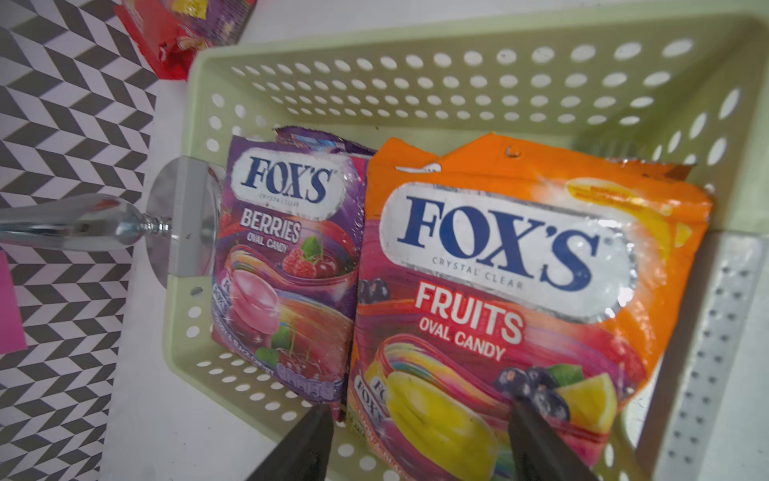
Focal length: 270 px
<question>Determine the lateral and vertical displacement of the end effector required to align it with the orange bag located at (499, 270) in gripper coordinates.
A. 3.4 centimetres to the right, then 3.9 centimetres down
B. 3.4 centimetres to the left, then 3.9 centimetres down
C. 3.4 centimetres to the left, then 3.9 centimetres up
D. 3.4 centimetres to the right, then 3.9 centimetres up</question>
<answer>D</answer>
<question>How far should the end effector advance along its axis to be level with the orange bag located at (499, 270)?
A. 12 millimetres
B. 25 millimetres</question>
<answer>B</answer>
